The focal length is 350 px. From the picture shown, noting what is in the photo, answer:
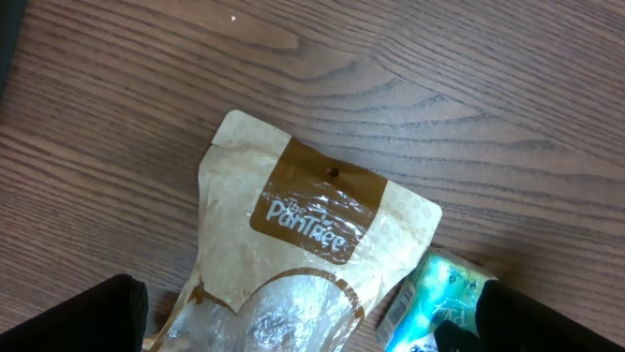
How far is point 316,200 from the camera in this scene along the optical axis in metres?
0.21

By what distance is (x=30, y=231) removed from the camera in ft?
0.78

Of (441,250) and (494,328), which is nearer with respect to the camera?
(494,328)

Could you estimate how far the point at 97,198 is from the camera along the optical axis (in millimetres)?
234

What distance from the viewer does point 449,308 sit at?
0.22 meters

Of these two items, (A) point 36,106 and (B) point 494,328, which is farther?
(A) point 36,106

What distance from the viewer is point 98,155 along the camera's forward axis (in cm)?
23.0

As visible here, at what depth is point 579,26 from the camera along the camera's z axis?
22.8 cm

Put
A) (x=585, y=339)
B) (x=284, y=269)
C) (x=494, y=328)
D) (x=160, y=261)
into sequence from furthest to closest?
(x=160, y=261) → (x=284, y=269) → (x=494, y=328) → (x=585, y=339)

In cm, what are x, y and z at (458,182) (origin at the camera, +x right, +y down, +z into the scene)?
(10.0, 0.5, 24.0)

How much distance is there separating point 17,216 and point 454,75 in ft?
1.02

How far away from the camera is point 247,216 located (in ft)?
0.68

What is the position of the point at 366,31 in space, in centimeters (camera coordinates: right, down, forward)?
(3.5, -9.3, 22.5)

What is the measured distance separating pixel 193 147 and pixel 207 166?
0.087ft

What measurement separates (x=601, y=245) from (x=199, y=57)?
0.31 meters

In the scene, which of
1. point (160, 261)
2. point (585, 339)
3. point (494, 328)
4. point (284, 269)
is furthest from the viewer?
point (160, 261)

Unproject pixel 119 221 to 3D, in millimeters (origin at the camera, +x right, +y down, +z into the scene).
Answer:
(-133, 31, 237)

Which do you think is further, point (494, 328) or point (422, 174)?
point (422, 174)

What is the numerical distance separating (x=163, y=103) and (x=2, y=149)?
0.372 feet

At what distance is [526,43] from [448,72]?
55mm

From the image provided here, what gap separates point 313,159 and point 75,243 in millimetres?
175

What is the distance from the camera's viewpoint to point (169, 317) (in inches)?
9.01

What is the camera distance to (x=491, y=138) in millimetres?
236
